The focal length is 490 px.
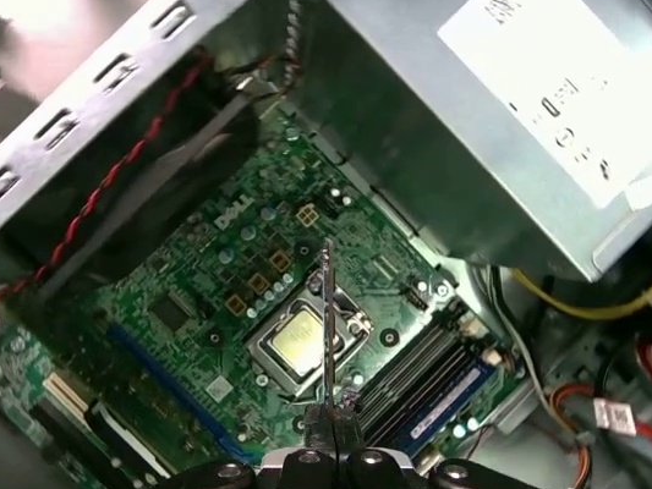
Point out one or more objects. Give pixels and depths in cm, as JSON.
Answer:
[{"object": "grey metal power supply", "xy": [461, 117], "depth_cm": 15.6}, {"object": "silver processor socket", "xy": [299, 346], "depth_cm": 28.9}]

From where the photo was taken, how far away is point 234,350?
0.954 ft

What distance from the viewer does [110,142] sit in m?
0.138

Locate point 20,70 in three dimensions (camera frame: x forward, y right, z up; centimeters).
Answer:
(28.0, -18.5, 10.6)

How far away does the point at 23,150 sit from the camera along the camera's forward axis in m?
0.126

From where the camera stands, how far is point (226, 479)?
0.304 ft

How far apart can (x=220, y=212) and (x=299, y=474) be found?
8.19 inches

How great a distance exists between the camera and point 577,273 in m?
0.165

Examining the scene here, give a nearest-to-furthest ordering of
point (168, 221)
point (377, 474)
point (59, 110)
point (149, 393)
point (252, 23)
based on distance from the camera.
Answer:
point (377, 474), point (59, 110), point (252, 23), point (168, 221), point (149, 393)

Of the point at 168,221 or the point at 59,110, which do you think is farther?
the point at 168,221

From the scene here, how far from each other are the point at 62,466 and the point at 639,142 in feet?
1.080

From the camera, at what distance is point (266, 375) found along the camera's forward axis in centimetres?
28.9

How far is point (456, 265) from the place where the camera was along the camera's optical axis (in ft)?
1.034

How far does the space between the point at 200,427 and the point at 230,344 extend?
49mm

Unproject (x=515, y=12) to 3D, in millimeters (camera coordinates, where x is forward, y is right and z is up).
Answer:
(156, 61, 74)

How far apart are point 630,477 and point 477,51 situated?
22.9 cm

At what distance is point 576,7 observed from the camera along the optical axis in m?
0.158

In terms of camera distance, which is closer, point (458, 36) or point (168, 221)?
point (458, 36)
